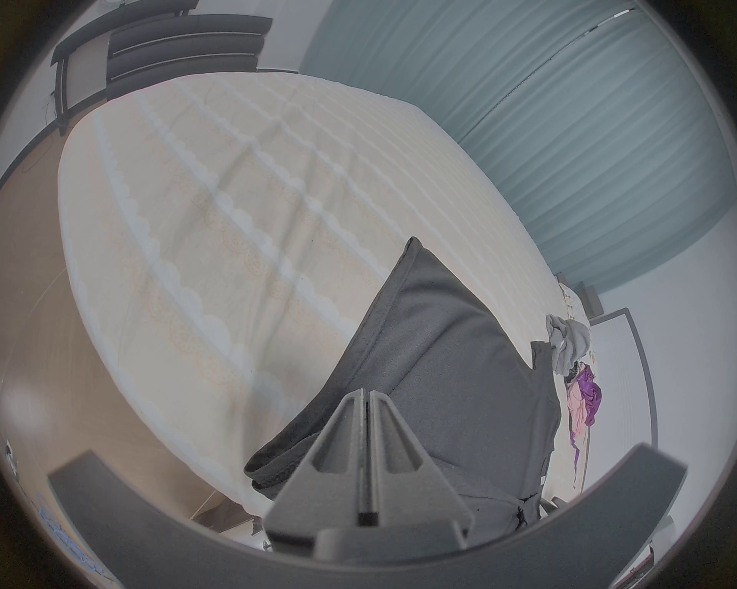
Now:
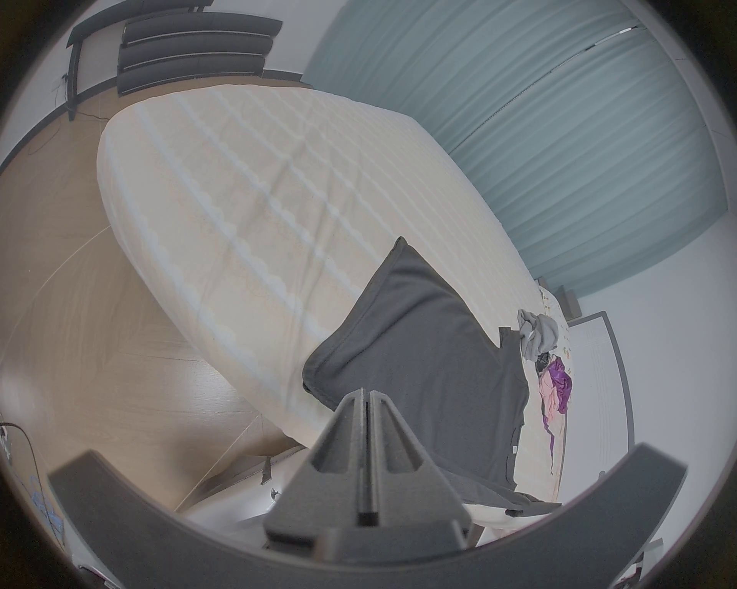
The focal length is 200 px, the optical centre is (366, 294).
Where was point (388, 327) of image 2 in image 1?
[398, 380]
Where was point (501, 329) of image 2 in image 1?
[533, 344]
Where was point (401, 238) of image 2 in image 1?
[413, 239]
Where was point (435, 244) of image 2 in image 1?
[456, 245]
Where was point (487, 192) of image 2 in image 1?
[500, 183]
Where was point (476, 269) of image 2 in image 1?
[503, 272]
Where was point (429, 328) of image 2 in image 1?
[456, 367]
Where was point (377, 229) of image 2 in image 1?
[379, 229]
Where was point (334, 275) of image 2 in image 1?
[312, 306]
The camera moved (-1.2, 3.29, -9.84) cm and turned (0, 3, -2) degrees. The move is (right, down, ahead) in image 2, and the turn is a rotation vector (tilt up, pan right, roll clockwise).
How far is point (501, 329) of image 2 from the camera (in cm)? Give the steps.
Same point in image 1: (533, 344)
Lens distortion: too large to triangulate
Depth by eye ≈ 50.1 cm
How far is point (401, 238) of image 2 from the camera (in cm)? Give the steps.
Same point in image 1: (413, 239)
Lens distortion: small
Without the rotation = (413, 239) rotated by (0, -3, 2) degrees = (404, 241)
Parallax in x = 404 - 401 = 3 px, too small to triangulate
Depth by eye ≈ 35.8 cm
